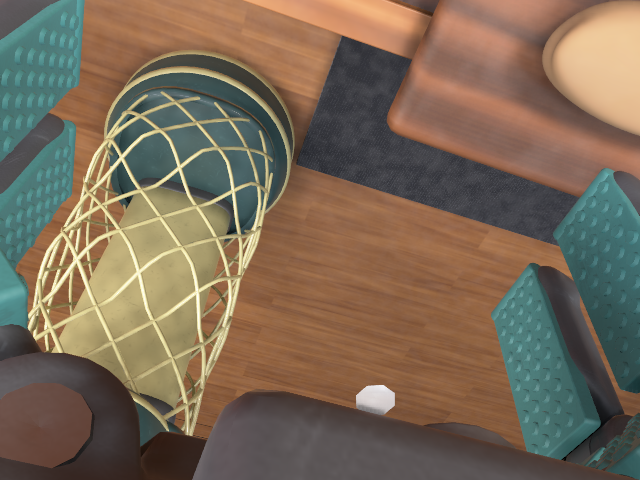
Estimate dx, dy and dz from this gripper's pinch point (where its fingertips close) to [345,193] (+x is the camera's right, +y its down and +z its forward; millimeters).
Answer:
(87, -146, 1879)

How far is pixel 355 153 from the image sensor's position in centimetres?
187.7

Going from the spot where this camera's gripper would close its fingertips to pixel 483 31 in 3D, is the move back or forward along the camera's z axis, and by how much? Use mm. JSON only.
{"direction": "forward", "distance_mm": 318}

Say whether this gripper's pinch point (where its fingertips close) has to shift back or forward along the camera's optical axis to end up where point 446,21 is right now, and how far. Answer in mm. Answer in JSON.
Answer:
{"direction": "forward", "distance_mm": 317}

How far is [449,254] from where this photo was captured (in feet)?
7.090

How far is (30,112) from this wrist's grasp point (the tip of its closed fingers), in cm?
6.2

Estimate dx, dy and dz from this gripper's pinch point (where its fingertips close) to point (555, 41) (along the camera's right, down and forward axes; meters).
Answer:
(0.174, -0.134, 0.300)

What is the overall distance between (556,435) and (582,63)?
0.368 meters

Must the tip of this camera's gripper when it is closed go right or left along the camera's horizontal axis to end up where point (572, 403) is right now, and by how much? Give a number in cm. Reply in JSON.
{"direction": "right", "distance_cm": 5.0}

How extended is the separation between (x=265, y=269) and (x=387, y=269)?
470mm

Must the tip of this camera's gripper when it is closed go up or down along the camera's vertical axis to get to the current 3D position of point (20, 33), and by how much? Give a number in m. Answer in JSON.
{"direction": "up", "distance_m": 0.019}

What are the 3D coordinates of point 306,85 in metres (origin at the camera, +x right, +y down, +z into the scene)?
(-0.041, -0.466, 1.768)

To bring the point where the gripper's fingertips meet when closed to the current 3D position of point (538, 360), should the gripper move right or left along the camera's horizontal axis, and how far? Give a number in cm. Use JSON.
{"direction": "right", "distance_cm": 4.8}

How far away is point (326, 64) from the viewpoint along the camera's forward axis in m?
1.721

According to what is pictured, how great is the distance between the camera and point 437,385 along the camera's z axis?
266.8 cm

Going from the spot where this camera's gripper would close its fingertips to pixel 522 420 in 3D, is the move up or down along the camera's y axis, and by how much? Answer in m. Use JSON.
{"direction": "down", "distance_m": 0.054}

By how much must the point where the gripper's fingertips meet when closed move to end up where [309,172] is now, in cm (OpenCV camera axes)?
(-3.6, -21.3, 183.3)

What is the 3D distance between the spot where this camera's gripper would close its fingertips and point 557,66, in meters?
0.355

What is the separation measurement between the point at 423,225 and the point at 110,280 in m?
1.106

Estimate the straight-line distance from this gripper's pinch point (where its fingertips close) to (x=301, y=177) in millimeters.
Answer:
1860
